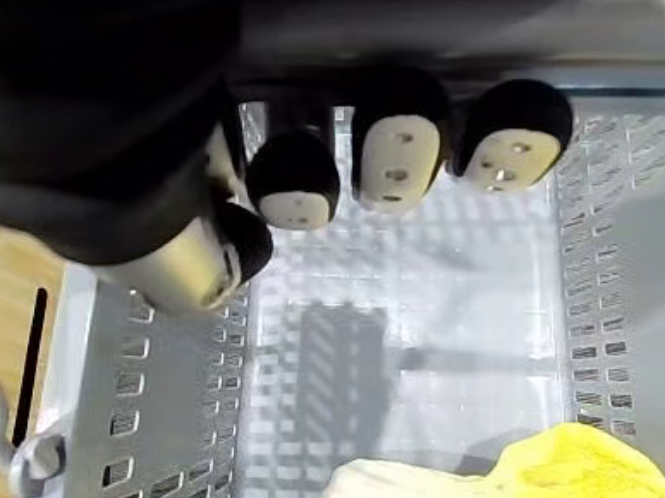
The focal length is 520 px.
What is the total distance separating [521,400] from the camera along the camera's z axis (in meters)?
0.34

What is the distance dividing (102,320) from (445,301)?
243 millimetres

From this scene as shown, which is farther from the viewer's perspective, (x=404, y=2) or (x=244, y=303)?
(x=244, y=303)

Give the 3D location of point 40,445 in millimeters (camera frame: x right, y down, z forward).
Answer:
(-89, 60, 155)

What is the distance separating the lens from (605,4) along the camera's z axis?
76mm

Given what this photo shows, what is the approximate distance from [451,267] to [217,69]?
1.063 feet

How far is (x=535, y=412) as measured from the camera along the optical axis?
0.34m

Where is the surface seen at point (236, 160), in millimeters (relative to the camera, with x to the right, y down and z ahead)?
(-17, -16, 90)

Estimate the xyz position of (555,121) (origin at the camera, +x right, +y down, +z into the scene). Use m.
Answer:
(0.034, -0.020, 0.082)

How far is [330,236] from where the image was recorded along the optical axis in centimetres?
38.0

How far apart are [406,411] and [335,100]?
0.29 m

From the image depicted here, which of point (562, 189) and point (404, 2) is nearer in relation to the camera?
point (404, 2)

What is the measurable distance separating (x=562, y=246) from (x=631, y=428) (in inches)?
4.76

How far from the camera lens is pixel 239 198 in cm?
9.9

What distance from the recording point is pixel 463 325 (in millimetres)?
358

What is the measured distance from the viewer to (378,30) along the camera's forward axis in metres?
0.08

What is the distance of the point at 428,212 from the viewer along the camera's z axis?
37.8cm

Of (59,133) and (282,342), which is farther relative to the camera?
(282,342)

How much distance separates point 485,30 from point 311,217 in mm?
44

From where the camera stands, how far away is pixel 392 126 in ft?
0.26

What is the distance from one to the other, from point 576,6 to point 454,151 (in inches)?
1.12

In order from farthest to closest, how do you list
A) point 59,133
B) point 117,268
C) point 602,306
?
1. point 602,306
2. point 117,268
3. point 59,133

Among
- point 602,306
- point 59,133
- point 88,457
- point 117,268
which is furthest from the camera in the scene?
point 602,306
